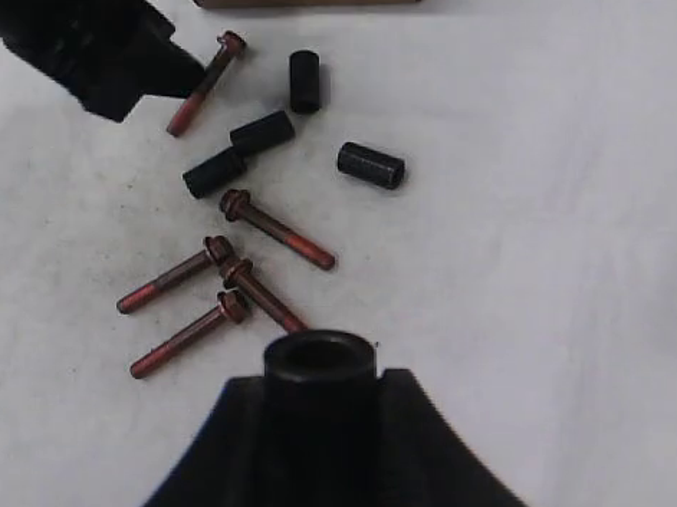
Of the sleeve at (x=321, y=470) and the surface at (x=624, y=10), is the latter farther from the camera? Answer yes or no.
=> yes
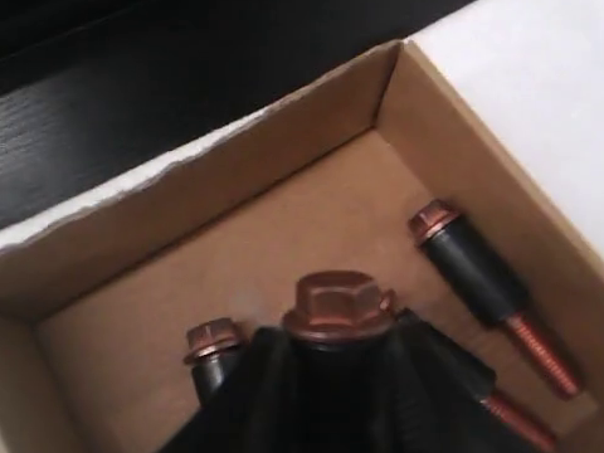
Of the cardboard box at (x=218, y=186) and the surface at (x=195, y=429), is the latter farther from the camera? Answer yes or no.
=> no
